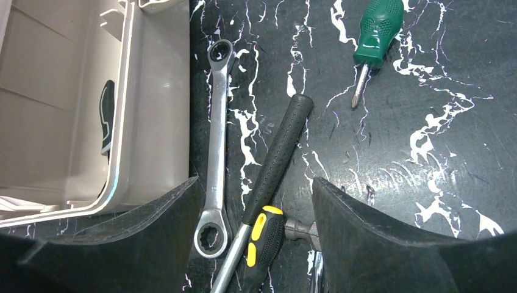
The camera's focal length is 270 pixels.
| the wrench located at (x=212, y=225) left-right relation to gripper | Left. |
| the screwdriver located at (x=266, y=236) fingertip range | 82 millimetres. |
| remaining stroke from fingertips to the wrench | 23 millimetres. |
